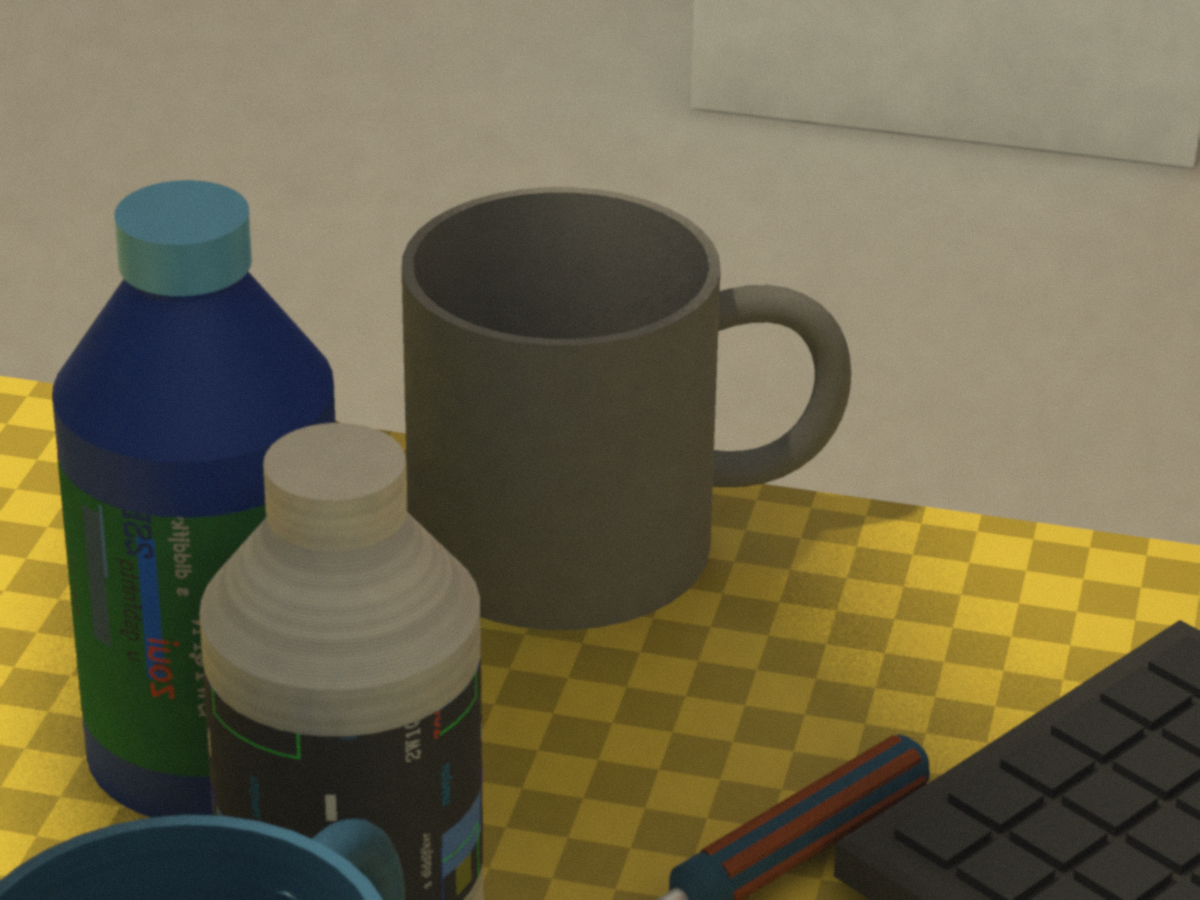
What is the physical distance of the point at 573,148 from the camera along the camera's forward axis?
237.6cm

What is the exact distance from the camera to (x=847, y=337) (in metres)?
2.153

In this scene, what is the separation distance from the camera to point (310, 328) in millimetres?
2155

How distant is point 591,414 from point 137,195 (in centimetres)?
13.9

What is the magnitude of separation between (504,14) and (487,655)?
177.7 centimetres

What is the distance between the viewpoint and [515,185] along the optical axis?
232.7 cm

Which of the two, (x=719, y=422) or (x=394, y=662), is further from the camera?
(x=719, y=422)

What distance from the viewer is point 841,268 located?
7.320 feet

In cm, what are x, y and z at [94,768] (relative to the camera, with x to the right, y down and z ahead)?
(-12.3, 7.8, 78.8)

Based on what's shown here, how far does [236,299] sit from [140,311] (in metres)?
0.022

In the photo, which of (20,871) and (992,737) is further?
(992,737)

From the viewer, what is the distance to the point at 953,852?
745 millimetres

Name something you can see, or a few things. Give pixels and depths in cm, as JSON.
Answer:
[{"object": "mug", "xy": [583, 423], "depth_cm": 81.1}]

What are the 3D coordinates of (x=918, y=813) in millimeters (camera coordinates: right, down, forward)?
(74, 85, 757)

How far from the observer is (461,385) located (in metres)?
0.814

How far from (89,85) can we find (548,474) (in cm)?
170.1

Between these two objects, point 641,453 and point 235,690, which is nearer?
point 235,690

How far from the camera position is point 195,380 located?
2.363 feet
